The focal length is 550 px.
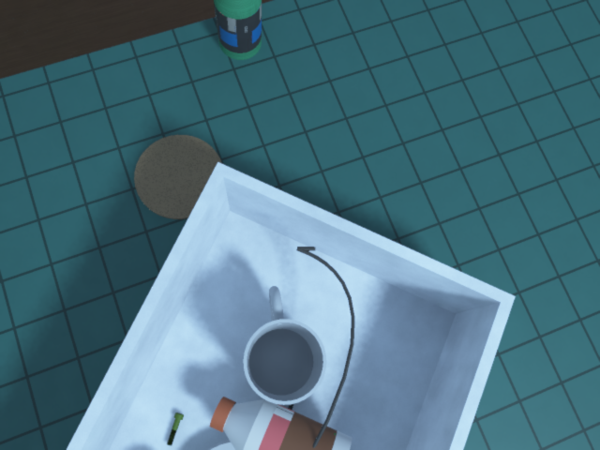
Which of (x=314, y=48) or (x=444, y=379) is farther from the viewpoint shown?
(x=314, y=48)

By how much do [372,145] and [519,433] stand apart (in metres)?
0.358

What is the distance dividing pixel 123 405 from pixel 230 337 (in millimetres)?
125

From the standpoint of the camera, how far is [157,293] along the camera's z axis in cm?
47.6

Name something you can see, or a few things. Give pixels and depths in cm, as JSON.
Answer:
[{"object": "bottle", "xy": [273, 427], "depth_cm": 49.3}, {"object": "coaster", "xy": [174, 174], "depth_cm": 62.5}, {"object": "bolt", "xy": [174, 427], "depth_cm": 55.2}]

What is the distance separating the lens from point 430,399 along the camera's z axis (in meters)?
0.563

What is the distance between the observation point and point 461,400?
48.2 cm

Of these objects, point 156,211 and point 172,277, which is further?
point 156,211

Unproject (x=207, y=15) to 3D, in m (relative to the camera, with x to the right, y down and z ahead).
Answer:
(-0.285, -0.648, 1.688)

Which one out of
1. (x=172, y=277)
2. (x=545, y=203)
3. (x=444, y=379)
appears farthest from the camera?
(x=545, y=203)

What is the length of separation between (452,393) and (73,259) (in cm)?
41.7

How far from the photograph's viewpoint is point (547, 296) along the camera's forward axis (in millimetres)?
624

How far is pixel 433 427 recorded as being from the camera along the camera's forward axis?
1.710 ft

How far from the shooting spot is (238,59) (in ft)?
2.197

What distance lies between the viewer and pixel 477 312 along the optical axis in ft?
1.779

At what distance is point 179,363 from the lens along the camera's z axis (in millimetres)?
575

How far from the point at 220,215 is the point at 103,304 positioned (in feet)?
0.524

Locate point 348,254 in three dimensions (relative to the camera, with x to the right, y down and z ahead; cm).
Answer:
(5.1, 3.1, 57.2)
